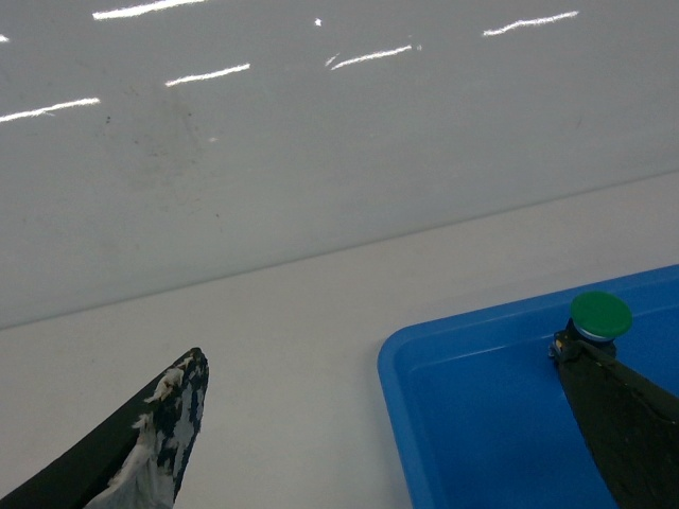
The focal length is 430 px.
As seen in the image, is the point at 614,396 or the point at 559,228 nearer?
the point at 614,396

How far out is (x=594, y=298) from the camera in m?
0.299

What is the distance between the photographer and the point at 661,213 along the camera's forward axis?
46.7 centimetres

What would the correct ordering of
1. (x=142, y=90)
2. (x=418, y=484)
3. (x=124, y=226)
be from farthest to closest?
(x=124, y=226) > (x=142, y=90) > (x=418, y=484)

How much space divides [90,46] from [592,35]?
19.05 inches

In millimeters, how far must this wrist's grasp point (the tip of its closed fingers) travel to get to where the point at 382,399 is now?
267

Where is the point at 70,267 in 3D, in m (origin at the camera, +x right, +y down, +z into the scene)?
(-0.308, 0.001, 0.471)

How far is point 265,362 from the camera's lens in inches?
15.64

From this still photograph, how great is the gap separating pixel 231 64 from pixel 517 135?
31.1cm

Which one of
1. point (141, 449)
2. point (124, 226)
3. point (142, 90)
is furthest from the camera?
point (124, 226)

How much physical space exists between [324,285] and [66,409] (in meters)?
0.267

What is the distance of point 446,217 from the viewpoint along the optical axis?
0.514 metres

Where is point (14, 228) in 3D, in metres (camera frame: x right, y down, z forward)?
(-0.344, -0.040, 0.438)

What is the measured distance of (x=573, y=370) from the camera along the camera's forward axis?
0.333ft

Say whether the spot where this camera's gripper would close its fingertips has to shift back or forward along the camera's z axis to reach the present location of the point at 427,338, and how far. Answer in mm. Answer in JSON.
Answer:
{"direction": "forward", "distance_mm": 253}

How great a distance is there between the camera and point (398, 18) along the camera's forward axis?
400 millimetres

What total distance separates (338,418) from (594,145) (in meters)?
0.429

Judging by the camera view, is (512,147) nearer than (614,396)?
No

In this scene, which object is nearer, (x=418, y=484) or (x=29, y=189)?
(x=418, y=484)

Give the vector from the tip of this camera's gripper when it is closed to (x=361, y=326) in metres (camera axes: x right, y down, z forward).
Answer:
(0.002, 0.034, 0.310)

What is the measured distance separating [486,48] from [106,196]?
0.414 m

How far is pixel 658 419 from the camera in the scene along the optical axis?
0.074m

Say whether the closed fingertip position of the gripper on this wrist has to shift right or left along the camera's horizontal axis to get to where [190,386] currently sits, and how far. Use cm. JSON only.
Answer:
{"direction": "left", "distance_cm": 4.2}

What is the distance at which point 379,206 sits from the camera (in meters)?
0.493

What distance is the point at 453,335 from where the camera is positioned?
1.165 feet

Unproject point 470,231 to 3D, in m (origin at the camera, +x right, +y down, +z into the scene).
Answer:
(0.137, -0.040, 0.488)

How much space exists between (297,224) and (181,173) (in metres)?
0.132
